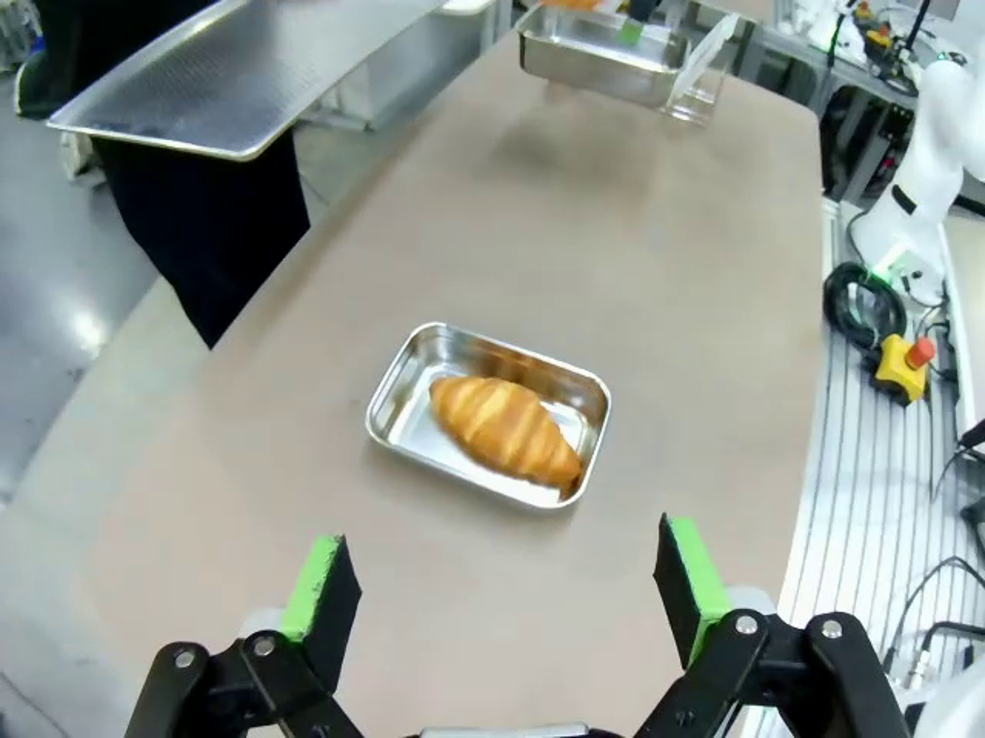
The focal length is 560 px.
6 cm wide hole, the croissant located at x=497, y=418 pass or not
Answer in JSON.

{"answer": false}

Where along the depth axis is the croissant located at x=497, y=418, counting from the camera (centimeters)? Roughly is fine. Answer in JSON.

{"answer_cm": 46}

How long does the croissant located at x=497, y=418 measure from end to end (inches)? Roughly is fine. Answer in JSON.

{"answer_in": 5}

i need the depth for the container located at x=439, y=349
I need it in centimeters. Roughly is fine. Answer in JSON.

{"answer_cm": 51}

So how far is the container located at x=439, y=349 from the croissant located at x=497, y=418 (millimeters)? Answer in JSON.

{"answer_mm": 97}

